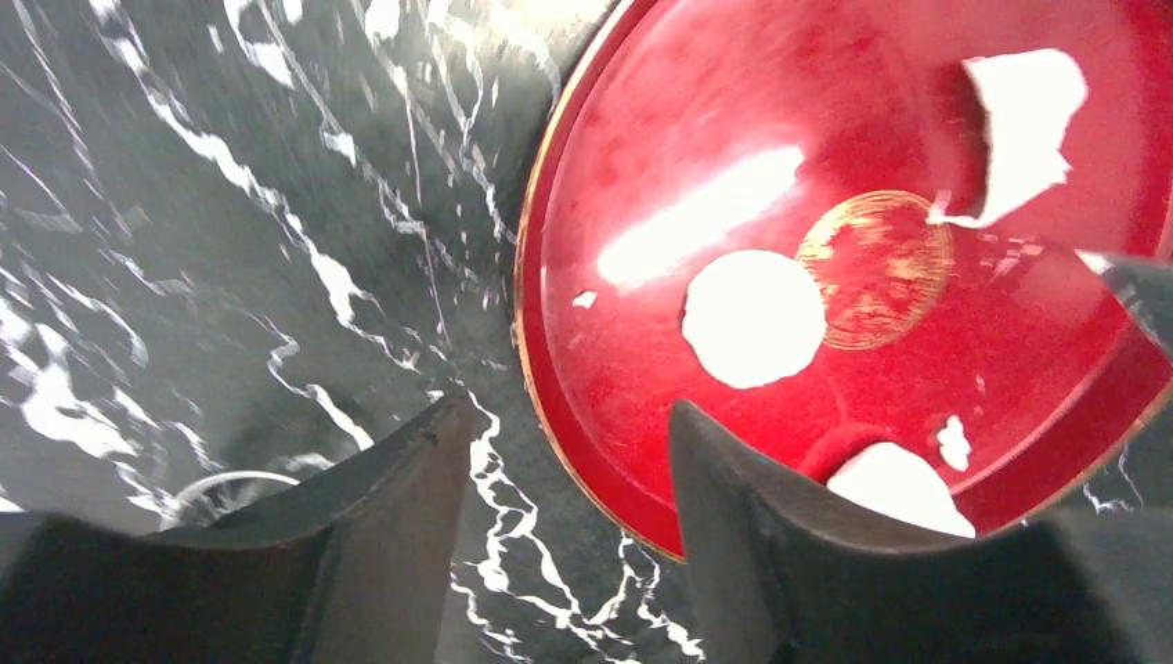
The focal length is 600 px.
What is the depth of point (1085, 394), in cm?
28.7
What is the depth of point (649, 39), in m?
0.21
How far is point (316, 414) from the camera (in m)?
0.25
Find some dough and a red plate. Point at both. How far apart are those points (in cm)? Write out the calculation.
Dough: pixel (755, 317), depth ~ 25.0 cm
Red plate: pixel (755, 132), depth ~ 22.5 cm
Offset in the image plane ~ 6.9 cm
Depth offset = 25.0 - 22.5 = 2.5 cm
Straight-line distance = sqrt(offset in the image plane**2 + depth offset**2) = sqrt(6.9**2 + 2.5**2) = 7.3 cm
